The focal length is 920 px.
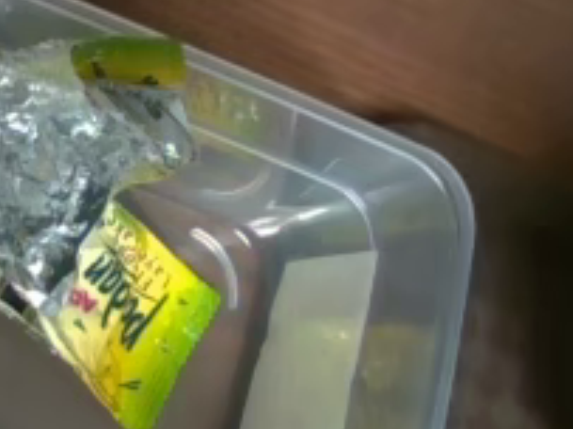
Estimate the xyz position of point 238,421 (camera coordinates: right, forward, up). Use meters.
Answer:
(-0.018, 0.320, -0.071)

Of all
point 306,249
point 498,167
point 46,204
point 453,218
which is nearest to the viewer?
point 46,204

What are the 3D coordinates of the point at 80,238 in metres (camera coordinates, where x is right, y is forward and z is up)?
(-0.056, 0.244, -0.007)

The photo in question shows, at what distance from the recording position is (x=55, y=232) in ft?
0.785

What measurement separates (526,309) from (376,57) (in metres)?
0.115

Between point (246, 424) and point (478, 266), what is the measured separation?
11.9 centimetres

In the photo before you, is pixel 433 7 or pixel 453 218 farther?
pixel 433 7

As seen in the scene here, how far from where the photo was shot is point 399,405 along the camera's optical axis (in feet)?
0.824

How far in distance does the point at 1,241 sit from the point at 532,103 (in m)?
0.255

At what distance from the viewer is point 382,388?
25.8 cm

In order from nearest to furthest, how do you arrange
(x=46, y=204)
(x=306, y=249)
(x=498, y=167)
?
(x=46, y=204) < (x=306, y=249) < (x=498, y=167)

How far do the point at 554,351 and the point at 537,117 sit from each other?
9.6 centimetres

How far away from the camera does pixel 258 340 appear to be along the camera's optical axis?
0.328m

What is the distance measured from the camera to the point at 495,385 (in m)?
0.375

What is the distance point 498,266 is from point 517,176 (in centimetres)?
4.0

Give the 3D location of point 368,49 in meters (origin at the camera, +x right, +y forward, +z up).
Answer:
(0.030, 0.377, 0.065)

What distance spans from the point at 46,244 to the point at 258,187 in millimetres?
75

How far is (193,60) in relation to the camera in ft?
0.739

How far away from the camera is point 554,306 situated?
1.300ft

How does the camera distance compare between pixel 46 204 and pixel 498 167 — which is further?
pixel 498 167

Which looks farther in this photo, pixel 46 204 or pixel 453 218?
pixel 453 218

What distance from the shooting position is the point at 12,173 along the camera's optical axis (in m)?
0.226

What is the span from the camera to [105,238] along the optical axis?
28.0 cm
